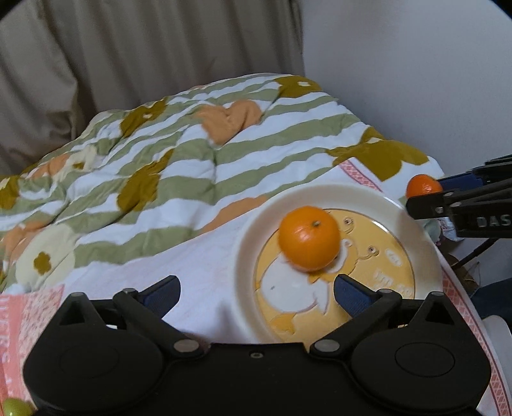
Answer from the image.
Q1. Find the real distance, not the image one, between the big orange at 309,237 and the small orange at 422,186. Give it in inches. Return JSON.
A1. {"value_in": 4.3}

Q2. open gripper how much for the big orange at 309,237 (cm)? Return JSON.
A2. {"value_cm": 5.6}

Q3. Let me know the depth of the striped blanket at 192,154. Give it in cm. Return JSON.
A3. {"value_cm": 60.3}

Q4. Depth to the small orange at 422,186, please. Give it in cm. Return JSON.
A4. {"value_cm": 16.0}

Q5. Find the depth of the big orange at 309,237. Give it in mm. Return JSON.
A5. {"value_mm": 196}

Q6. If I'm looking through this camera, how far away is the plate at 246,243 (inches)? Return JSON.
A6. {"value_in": 8.8}

